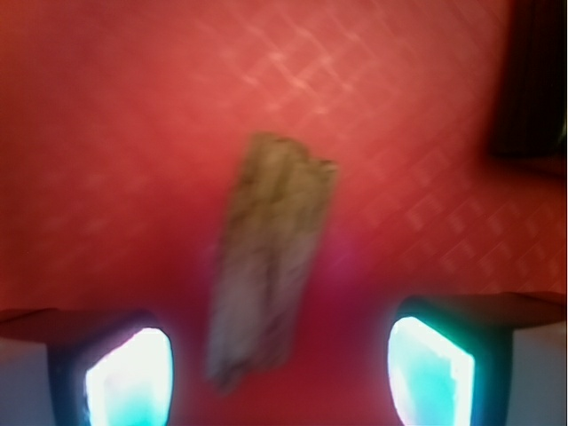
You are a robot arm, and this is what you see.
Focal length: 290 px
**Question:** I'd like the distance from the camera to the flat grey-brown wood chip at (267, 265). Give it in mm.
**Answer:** 73 millimetres.

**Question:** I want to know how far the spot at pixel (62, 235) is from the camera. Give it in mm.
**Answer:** 73 millimetres.

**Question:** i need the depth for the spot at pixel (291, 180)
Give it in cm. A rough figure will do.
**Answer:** 7 centimetres.

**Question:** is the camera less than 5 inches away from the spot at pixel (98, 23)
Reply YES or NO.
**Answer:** YES.

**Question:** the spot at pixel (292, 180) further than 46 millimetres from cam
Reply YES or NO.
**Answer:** YES.

